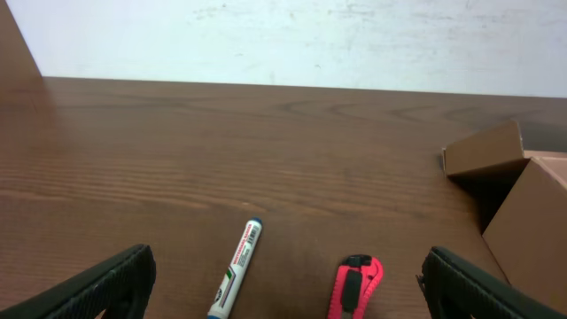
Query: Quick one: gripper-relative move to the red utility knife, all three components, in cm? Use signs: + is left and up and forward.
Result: [-6.5, -12.1, +10.7]
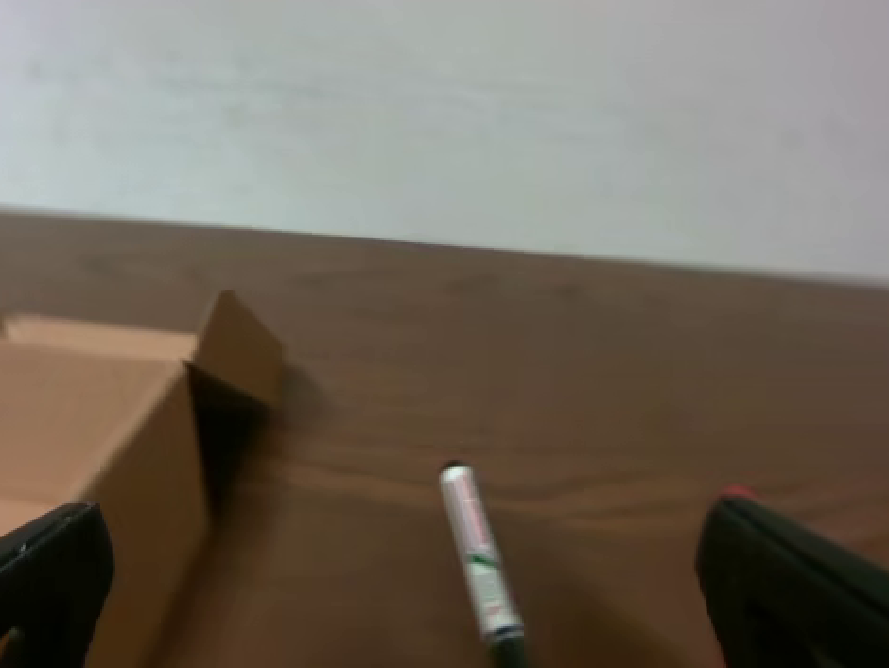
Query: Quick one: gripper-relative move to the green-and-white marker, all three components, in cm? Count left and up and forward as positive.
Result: [-4.2, -14.7, +10.5]
